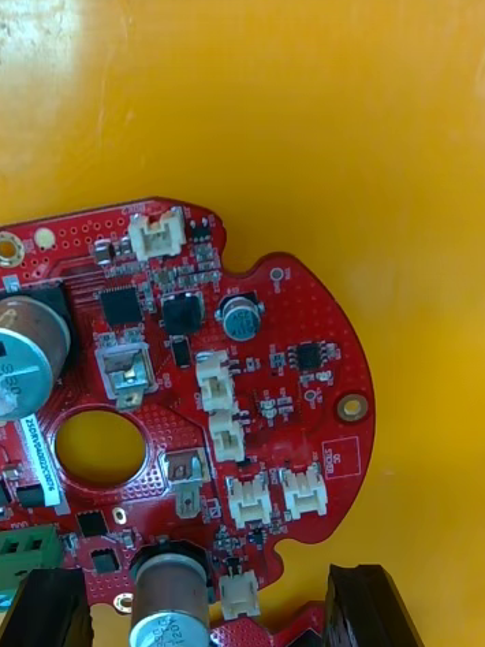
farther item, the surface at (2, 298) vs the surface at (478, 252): The surface at (478, 252).
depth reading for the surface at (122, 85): 89 millimeters.
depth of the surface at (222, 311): 95 millimeters.
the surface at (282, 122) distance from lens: 98 millimeters.
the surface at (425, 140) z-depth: 106 millimeters.
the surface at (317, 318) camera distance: 98 millimeters.
